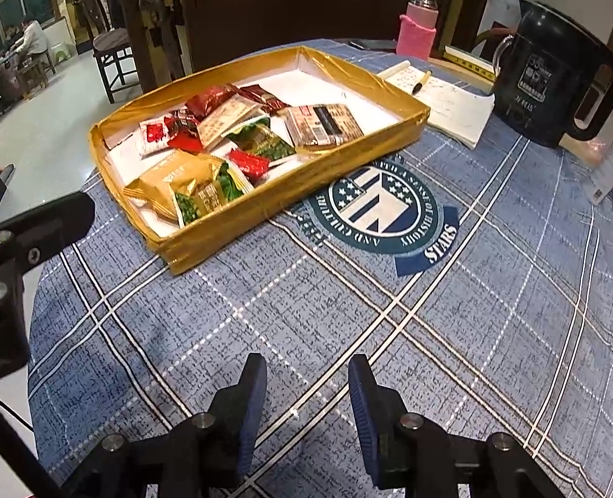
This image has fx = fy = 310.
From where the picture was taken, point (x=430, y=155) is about 31 cm away.
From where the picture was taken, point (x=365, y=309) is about 21 cm away.
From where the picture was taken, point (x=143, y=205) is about 25 cm away.
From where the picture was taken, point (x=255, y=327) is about 19 cm away.
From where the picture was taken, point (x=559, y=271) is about 24 cm away.
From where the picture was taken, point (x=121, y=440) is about 6 cm away.
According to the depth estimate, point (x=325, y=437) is 16 cm from the camera.
